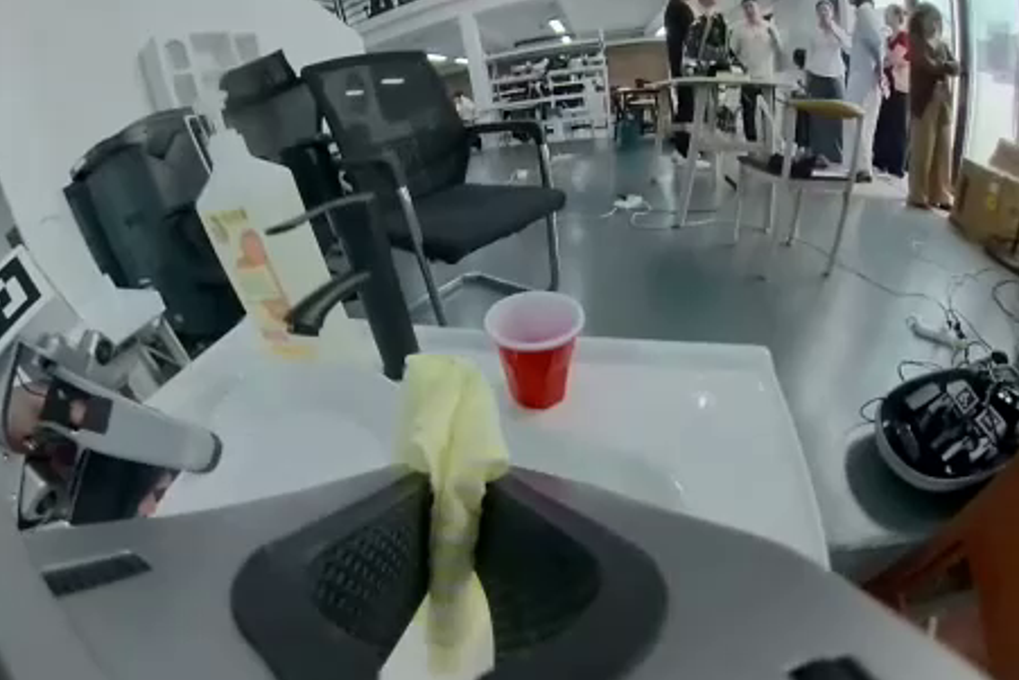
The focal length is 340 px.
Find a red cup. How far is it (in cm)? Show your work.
Pixel: (536, 328)
Endpoints: (514, 397), (541, 292)
Apparent size = √((541 − 514)² + (397 − 292)²) = 108 px
Actual size ≈ 8.8 cm
Distance from the camera = focal length × actual size ÷ apparent size = 340 × 8.8 ÷ 108 = 27.7 cm
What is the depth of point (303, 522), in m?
0.06
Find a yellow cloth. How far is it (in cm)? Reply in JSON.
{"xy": [446, 405], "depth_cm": 10.8}
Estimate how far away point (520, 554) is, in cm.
7.3
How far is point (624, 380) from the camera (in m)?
0.28
